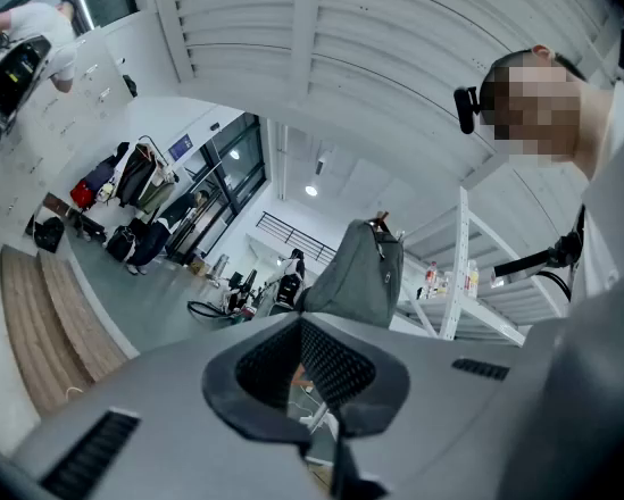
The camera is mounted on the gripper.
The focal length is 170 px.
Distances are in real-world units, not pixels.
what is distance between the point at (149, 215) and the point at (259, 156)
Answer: Somewhere around 4.09 m.
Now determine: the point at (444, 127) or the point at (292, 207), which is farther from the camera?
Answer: The point at (292, 207) is more distant.
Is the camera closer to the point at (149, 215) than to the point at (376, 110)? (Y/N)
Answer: N
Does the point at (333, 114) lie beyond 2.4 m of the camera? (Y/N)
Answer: N
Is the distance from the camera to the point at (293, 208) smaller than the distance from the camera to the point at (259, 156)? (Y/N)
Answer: N
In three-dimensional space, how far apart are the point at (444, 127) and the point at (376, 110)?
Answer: Approximately 0.70 m.
